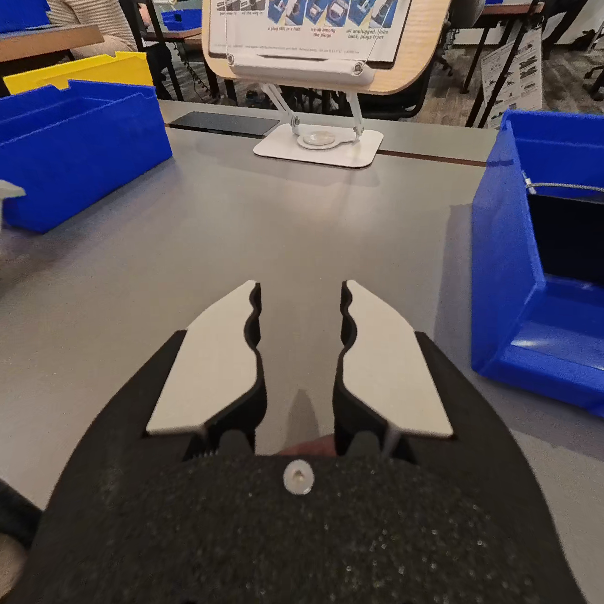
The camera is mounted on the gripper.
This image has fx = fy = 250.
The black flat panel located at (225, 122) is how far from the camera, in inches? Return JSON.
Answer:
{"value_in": 23.5}
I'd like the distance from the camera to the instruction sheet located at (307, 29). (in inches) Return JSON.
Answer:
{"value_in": 12.9}
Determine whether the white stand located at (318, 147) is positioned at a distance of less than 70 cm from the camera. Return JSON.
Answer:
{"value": true}
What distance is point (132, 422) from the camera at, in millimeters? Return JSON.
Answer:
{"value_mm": 62}
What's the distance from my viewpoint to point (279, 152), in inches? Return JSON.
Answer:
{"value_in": 18.6}
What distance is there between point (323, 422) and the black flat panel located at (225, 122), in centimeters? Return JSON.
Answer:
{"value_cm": 68.3}
